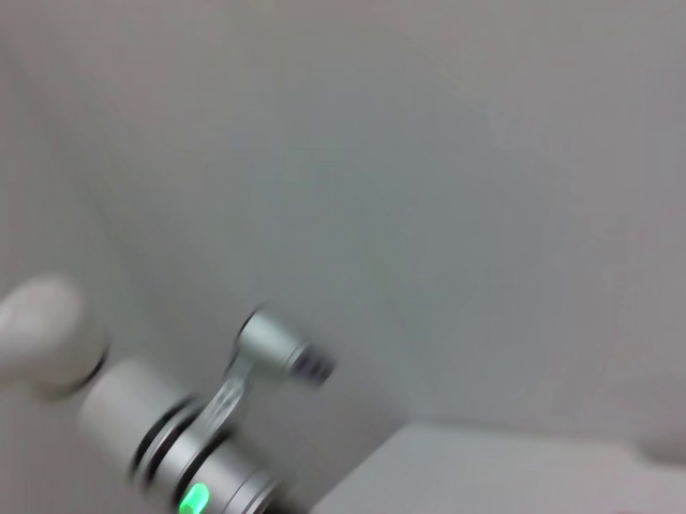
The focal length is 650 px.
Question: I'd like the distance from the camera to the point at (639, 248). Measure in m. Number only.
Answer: 0.503

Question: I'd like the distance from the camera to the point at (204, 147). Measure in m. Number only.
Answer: 0.892

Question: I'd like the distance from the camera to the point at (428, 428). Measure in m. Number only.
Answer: 0.877

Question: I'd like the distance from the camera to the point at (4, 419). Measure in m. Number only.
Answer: 1.015

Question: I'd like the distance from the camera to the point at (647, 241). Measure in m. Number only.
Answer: 0.493

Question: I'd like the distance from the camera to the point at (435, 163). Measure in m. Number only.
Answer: 0.614

